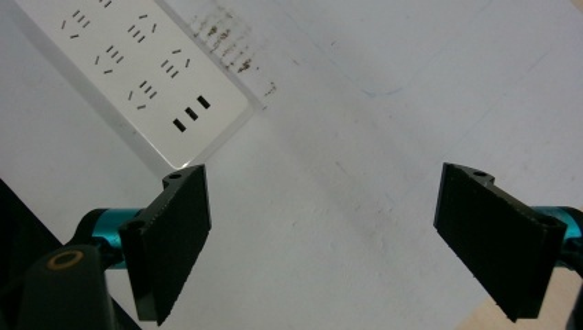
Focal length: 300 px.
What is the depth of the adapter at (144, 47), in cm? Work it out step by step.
Physical size ≈ 8.7 cm
Opposite edges: (97, 90), (174, 21)
Size in pixels = √((174 - 97)² + (90 - 21)²) = 103 px
Distance from the camera = focal length × physical size / size in pixels = 300 × 8.7 / 103 = 25.3 cm
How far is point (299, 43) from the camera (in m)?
0.277
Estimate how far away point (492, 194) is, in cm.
7.6
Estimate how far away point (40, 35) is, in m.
0.278
